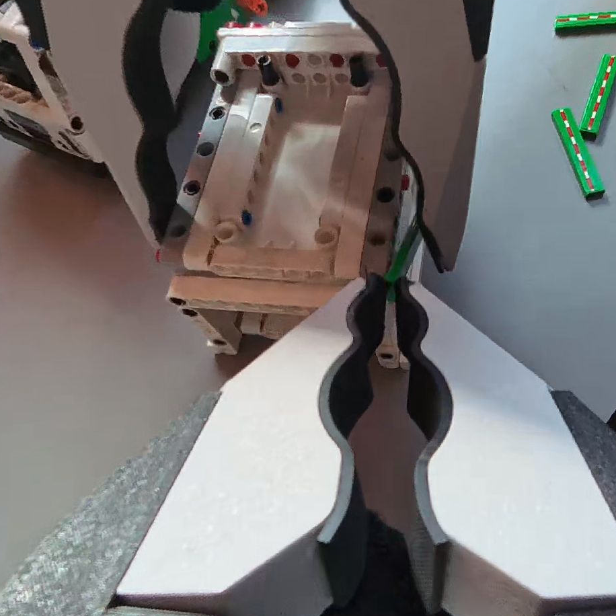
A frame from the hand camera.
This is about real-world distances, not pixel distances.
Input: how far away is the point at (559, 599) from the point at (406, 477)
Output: Roughly 12.5 centimeters
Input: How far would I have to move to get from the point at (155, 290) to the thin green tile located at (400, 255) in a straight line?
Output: Roughly 12.3 centimeters
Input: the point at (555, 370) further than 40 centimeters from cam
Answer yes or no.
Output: No
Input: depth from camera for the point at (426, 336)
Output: Roughly 10.8 centimeters
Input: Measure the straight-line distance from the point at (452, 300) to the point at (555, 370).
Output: Roughly 4.7 centimeters
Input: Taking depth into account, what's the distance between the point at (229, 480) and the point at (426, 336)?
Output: Roughly 4.9 centimeters
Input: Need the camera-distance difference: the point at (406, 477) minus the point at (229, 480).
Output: Roughly 10.0 centimeters
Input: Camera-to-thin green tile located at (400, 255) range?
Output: Roughly 16.3 centimeters
